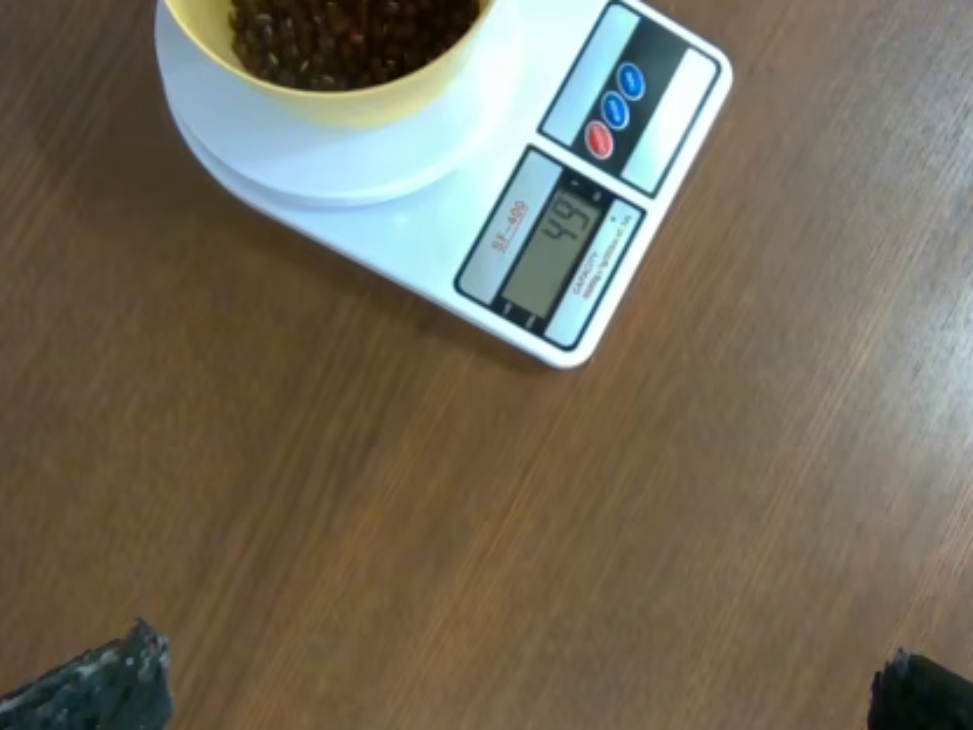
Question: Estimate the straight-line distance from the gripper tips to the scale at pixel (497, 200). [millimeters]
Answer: approx 243 mm

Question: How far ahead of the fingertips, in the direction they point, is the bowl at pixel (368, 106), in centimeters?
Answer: I'd say 20.5 cm.

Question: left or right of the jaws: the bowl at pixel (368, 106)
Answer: Left, judging by the image.

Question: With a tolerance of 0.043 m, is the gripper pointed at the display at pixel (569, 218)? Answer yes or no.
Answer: yes

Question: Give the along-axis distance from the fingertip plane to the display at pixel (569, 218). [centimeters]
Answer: 24.2 cm or so.

